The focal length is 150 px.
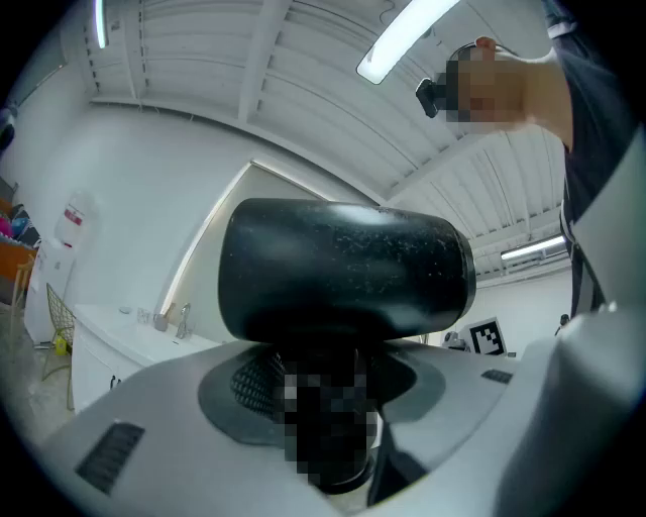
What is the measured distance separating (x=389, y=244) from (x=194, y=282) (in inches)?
60.02

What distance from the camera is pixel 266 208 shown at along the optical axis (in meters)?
0.074

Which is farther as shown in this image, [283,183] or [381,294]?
[283,183]

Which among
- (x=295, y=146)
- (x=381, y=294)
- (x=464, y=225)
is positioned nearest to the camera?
(x=381, y=294)

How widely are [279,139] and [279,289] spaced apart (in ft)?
6.405

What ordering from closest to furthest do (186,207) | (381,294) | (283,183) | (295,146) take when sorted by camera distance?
1. (381,294)
2. (186,207)
3. (295,146)
4. (283,183)

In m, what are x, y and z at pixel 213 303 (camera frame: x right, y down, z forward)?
(-0.938, 0.388, 1.106)

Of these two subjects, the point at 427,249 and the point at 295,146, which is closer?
the point at 427,249

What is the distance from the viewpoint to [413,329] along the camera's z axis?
0.077 metres

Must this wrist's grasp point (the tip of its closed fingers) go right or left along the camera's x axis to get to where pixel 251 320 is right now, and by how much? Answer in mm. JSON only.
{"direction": "left", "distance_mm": 44}

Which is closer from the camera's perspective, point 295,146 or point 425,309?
point 425,309

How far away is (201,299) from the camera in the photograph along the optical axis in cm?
106.3

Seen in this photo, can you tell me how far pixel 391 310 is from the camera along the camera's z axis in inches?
2.72

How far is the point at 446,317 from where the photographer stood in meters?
0.074

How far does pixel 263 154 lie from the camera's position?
58.75 inches

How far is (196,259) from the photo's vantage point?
43.80 inches

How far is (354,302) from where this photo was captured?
0.219ft

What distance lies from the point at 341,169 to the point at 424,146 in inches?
39.23

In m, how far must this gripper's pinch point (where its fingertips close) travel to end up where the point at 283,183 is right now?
1.950

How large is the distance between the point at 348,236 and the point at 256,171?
6.596 ft

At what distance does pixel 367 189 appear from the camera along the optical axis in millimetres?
1827

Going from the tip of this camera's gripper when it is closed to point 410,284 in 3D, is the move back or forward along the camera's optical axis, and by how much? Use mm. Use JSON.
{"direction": "back", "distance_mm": 43}

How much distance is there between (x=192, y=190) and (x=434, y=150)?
99.42 inches

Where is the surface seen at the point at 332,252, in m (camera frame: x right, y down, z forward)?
(0.004, -0.002, 0.067)

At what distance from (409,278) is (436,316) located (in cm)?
3.5

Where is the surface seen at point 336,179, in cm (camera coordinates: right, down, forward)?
(17.2, -105.3, 190.0)

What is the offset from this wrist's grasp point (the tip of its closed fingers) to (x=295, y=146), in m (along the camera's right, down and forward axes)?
(-0.327, -1.300, 1.365)
